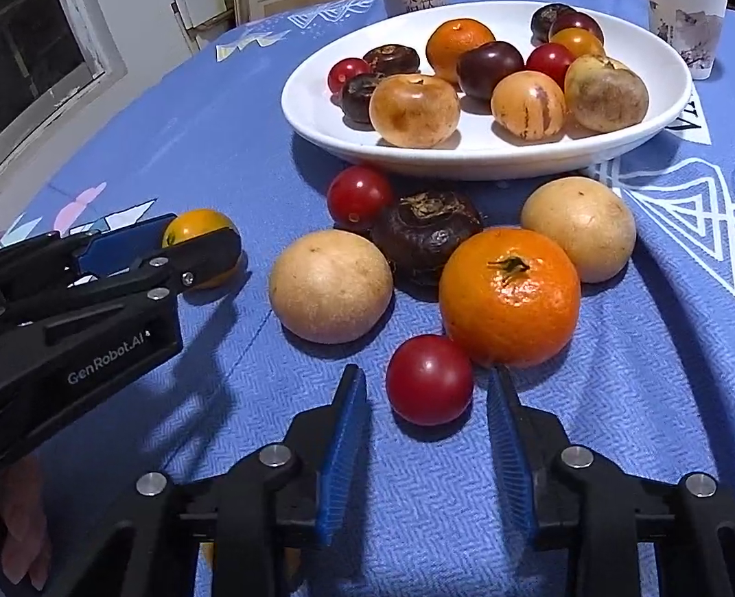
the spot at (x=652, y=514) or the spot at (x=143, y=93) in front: spot at (x=652, y=514)
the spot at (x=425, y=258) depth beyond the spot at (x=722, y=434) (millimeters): 61
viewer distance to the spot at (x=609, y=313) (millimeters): 132
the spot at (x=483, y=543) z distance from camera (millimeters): 101
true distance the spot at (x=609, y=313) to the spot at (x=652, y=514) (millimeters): 90
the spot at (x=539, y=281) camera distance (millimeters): 109
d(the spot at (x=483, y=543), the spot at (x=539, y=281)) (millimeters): 76
